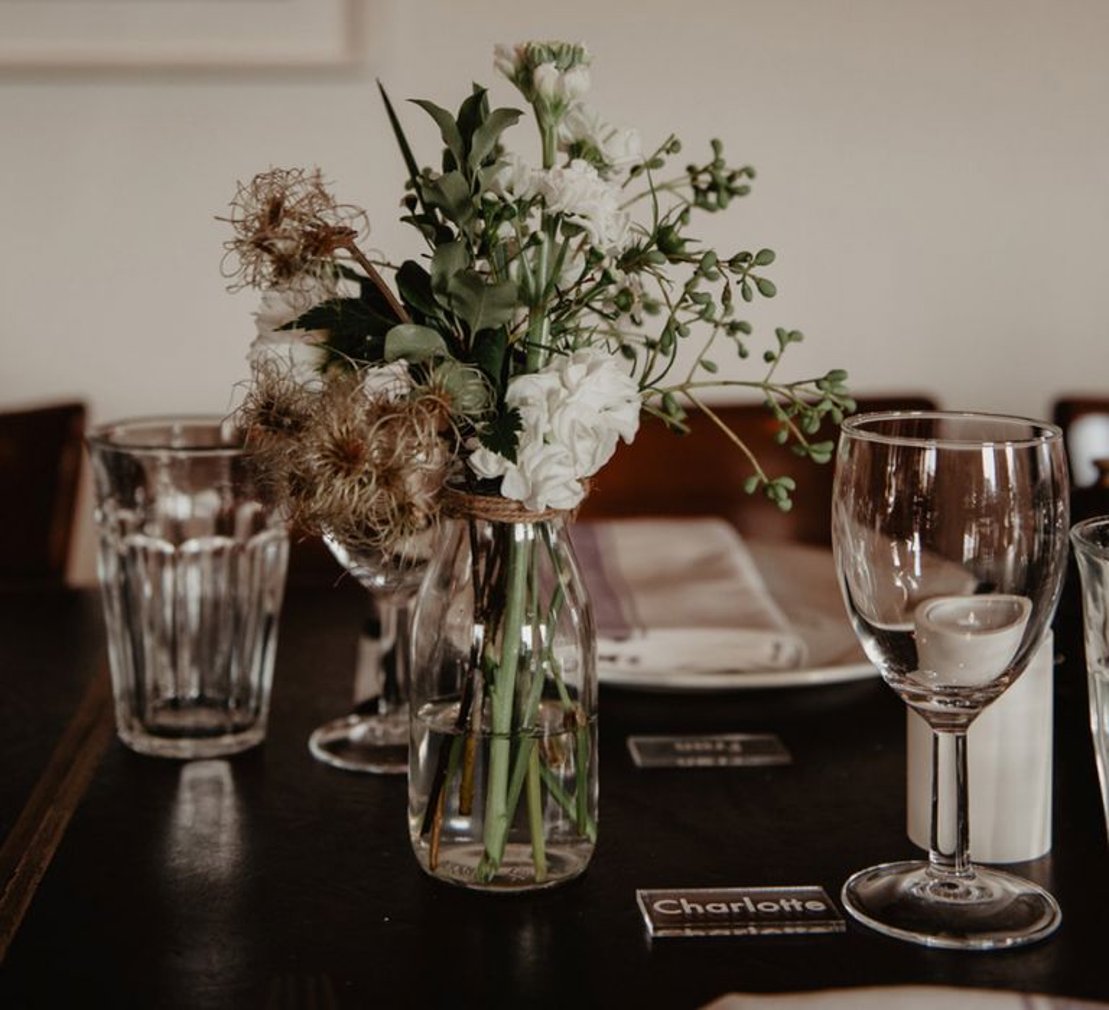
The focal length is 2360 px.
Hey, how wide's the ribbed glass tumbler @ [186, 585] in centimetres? 6.6
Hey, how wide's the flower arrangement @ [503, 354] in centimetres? 17.9
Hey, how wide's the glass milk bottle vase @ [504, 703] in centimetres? 5.5
